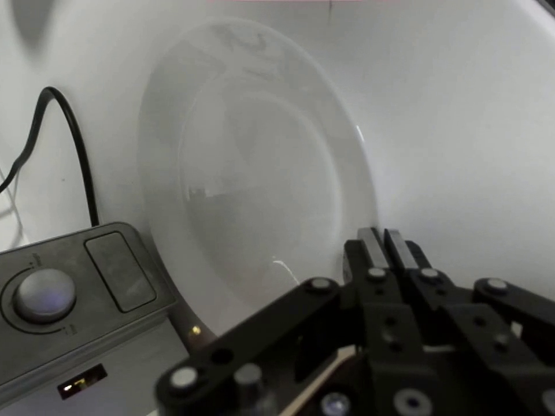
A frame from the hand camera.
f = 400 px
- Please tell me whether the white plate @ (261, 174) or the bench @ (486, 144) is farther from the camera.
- the white plate
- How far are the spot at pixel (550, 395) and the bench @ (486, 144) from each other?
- Roughly 9.8 centimetres in a straight line.
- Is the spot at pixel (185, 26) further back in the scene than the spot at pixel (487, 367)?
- yes
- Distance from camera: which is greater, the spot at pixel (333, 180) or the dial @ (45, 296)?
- The dial @ (45, 296), by depth.
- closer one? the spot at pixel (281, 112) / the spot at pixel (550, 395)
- The closer one is the spot at pixel (550, 395).
